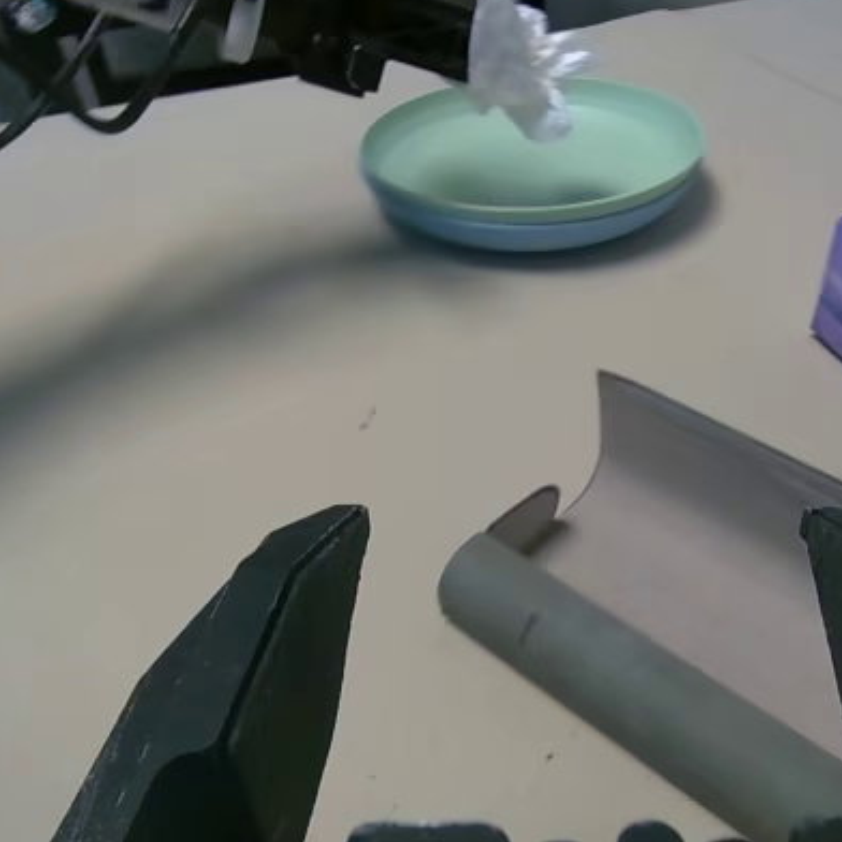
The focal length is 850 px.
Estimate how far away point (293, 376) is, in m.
0.358
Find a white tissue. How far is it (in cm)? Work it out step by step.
Location: (520, 59)
Edge pixels: (496, 106), (546, 21)
Size in the image = √((546 - 496)² + (106 - 21)²) = 99 px
Real size ≈ 3.7 cm
Depth = focal length × real size / size in the image = 850 × 3.7 / 99 = 31.8 cm
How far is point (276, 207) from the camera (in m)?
0.469
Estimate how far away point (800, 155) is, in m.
0.517
